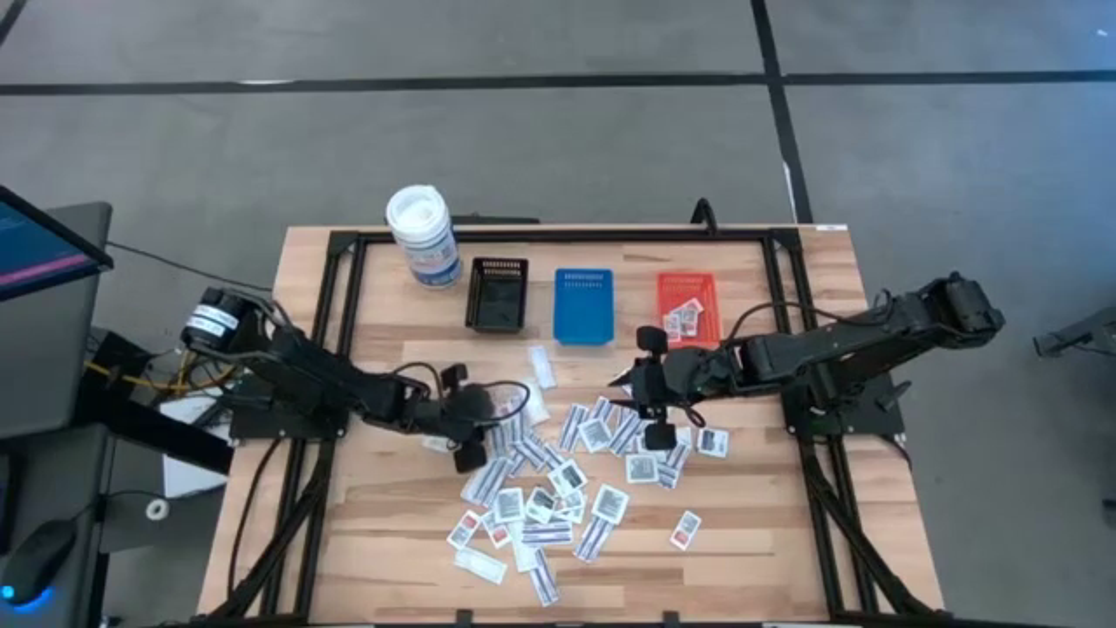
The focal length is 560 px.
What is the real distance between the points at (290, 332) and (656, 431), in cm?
52.5
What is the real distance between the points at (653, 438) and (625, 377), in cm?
11.2
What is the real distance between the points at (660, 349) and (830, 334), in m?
0.25
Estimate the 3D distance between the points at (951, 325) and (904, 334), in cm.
7.4
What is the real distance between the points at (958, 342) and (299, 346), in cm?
83.4
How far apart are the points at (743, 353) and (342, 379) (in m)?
0.56
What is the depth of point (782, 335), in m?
0.75
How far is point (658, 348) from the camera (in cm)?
86.4
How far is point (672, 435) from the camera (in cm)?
84.6
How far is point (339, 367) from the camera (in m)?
0.77
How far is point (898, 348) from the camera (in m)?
0.78
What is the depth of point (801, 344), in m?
0.74
